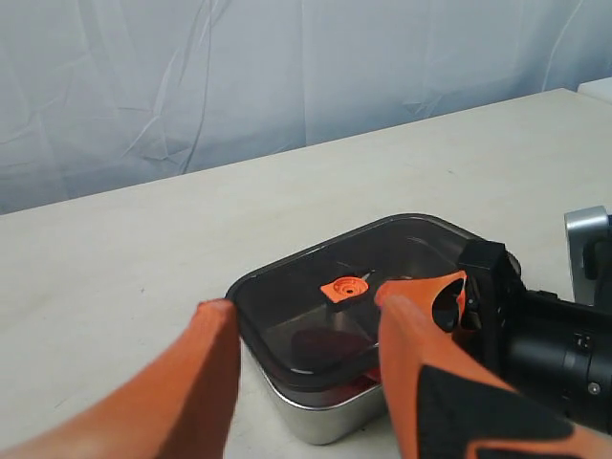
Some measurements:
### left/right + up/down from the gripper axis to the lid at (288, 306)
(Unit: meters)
Left: 0.017 m, down: 0.157 m.

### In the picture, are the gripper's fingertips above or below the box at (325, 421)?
Above.

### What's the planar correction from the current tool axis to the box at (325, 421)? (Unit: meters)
Right: 0.013 m, down: 0.183 m.

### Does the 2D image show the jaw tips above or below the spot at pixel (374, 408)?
Above.

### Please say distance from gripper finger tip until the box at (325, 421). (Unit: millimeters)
Around 241 mm.

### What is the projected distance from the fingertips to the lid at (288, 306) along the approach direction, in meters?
Around 0.260 m.

